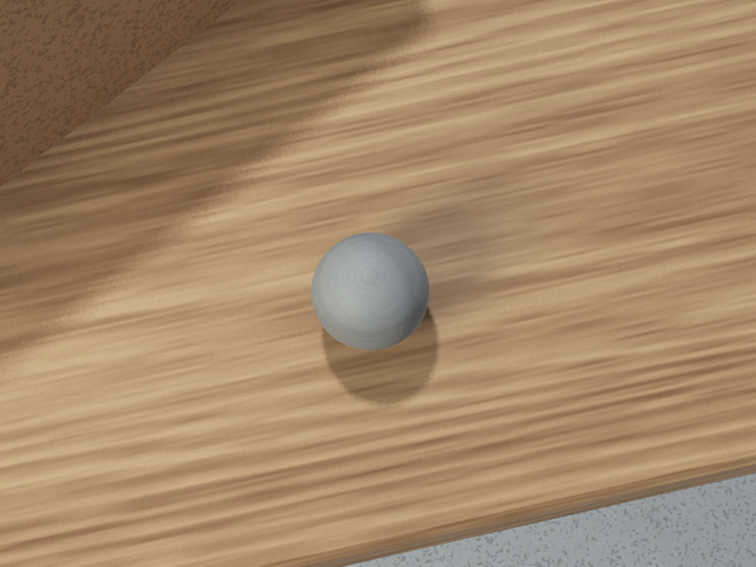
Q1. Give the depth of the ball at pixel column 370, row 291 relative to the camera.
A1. I'd say 34.5 centimeters.

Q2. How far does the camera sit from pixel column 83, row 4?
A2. I'd say 34.0 centimeters.

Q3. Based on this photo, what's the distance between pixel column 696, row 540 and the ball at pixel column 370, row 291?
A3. Approximately 72.7 centimeters.

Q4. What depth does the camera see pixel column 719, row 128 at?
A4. 38.4 centimeters or so.

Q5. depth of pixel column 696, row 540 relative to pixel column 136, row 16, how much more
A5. 65.4 centimeters.

